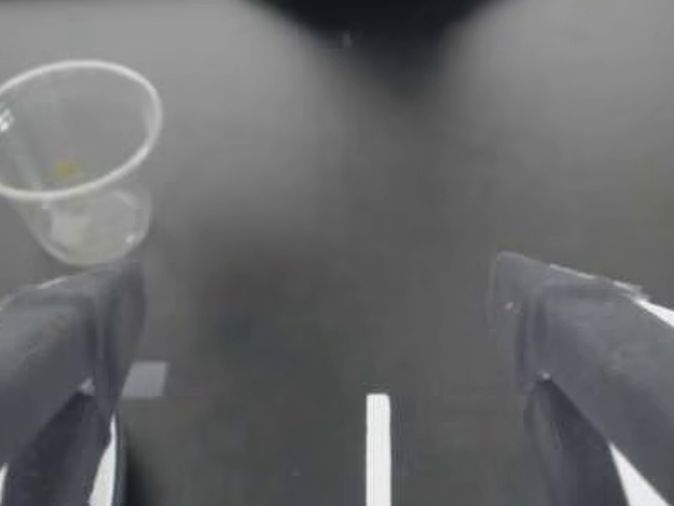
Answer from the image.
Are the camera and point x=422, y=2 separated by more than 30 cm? Yep
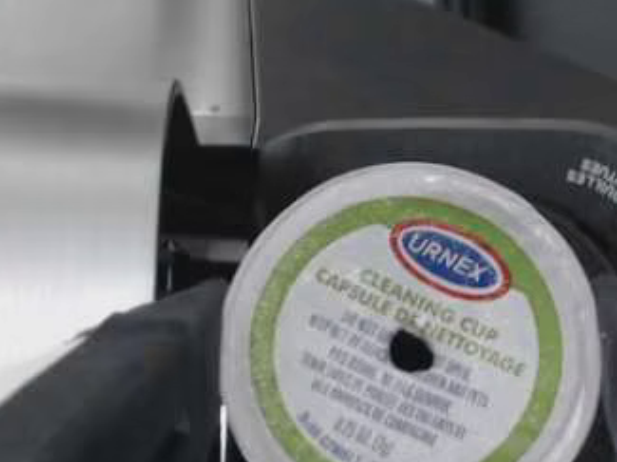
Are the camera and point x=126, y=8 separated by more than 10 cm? Yep
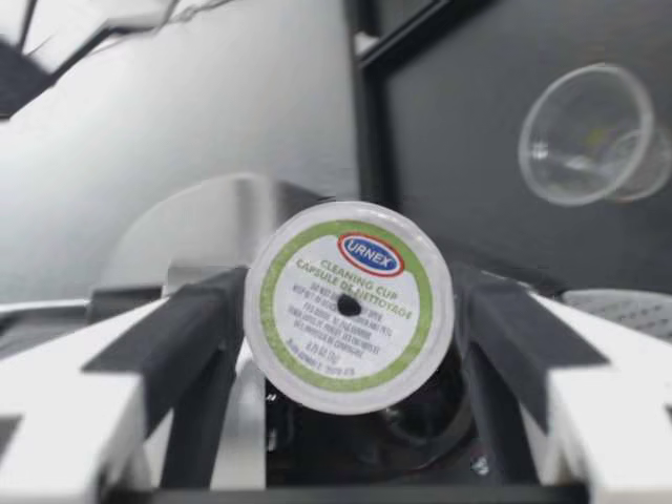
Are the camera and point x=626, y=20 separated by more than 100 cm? Nope
